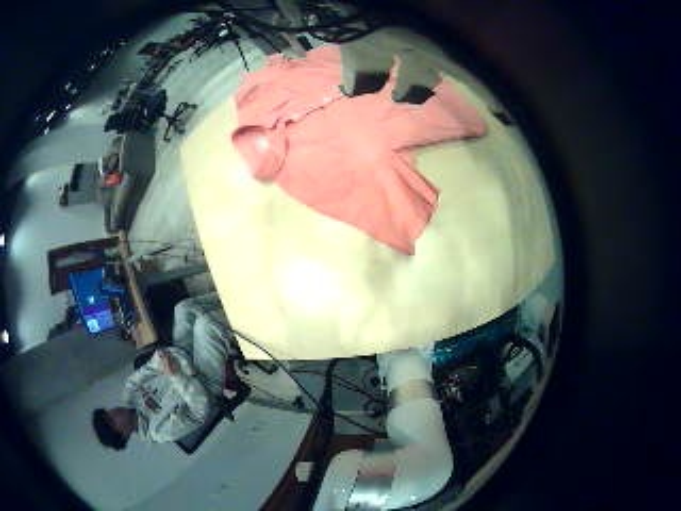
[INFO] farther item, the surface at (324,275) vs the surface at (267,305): the surface at (267,305)
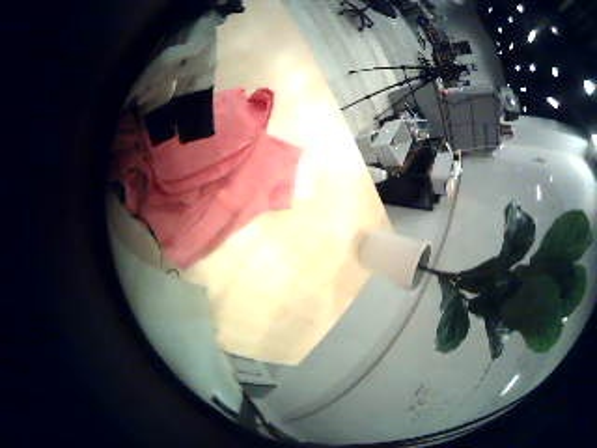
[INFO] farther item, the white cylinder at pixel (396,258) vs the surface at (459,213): the surface at (459,213)
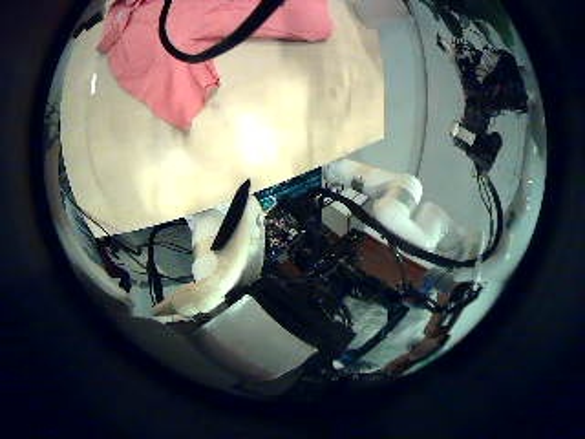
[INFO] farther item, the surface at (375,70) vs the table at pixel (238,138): the surface at (375,70)
